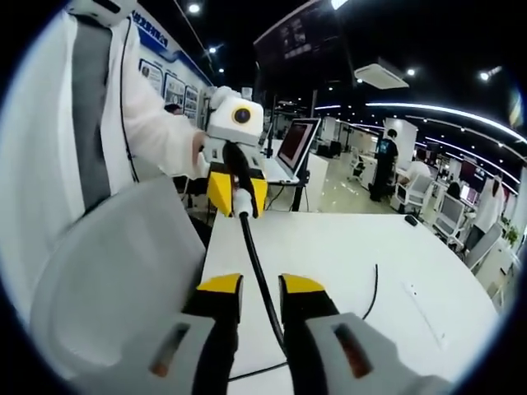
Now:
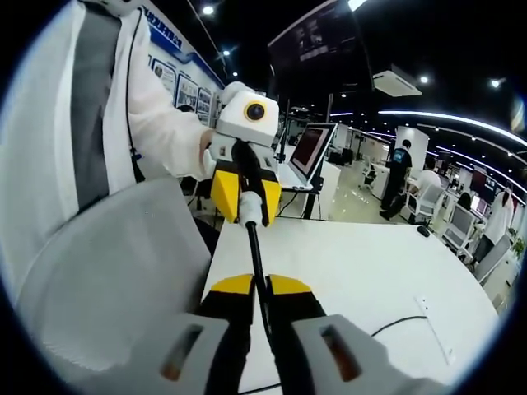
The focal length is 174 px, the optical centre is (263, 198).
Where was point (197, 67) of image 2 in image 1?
[183, 65]
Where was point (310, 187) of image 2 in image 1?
[297, 180]
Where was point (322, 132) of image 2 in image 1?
[306, 127]
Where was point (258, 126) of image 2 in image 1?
[245, 128]
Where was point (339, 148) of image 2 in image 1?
[327, 141]
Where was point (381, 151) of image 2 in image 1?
[370, 142]
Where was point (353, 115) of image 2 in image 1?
[340, 108]
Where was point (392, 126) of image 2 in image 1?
[380, 118]
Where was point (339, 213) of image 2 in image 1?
[329, 205]
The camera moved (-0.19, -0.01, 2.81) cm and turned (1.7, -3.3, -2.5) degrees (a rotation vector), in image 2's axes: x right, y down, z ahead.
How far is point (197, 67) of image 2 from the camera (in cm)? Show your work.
Match in image 1: (183, 65)
Lens distortion: too large to triangulate
Estimated depth ≈ 229.9 cm
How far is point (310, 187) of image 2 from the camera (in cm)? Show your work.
Match in image 1: (297, 180)
Lens distortion: small
Corrected for the turn = (297, 180) rotated by (-1.7, 3.3, 2.5) degrees = (308, 187)
Parallax in x = 308 - 310 = -2 px, too small to triangulate
Estimated depth ≈ 59.8 cm
